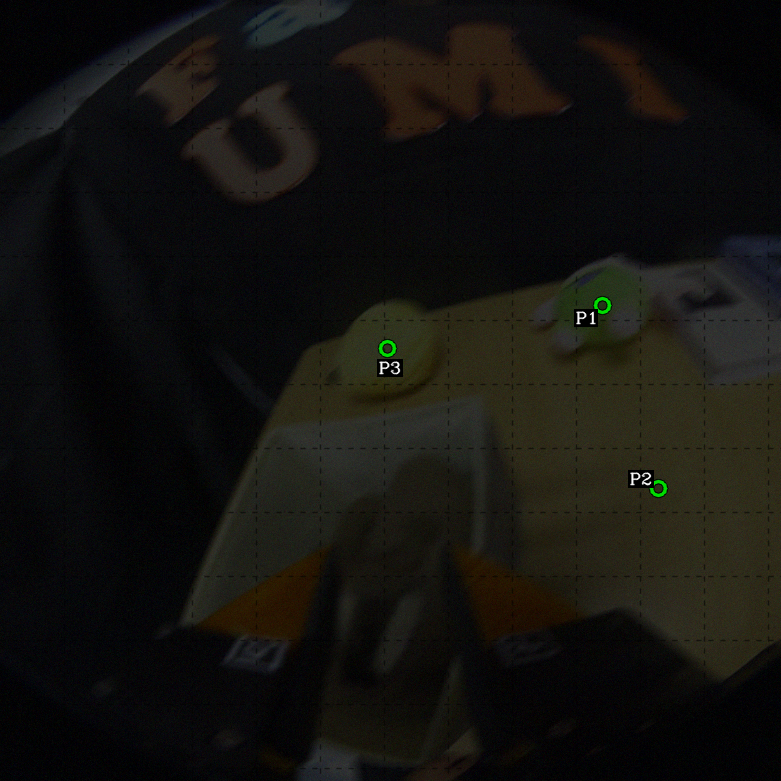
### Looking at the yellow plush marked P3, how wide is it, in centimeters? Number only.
13.9

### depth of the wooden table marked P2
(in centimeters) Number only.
26.1

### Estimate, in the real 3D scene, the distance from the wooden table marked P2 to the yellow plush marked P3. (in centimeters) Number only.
38.2

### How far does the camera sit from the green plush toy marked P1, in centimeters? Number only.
34.1

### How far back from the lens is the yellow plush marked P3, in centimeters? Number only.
47.2

